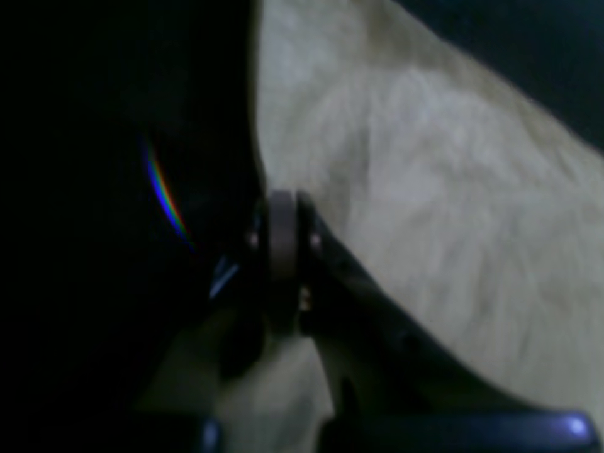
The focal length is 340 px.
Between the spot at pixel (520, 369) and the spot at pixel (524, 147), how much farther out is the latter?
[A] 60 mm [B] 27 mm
[B] 27 mm
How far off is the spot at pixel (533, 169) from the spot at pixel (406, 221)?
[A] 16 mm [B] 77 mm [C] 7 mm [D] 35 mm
[B] 77 mm
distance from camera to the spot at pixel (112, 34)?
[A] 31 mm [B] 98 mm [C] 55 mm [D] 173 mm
[B] 98 mm
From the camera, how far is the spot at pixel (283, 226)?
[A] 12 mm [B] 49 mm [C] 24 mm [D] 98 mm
[D] 98 mm
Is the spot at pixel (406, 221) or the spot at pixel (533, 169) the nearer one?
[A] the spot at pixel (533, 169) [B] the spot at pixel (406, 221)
[B] the spot at pixel (406, 221)
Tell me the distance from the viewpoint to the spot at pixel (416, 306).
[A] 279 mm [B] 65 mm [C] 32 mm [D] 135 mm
[D] 135 mm
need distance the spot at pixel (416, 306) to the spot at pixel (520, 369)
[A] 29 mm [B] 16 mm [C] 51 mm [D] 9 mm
[C] 51 mm
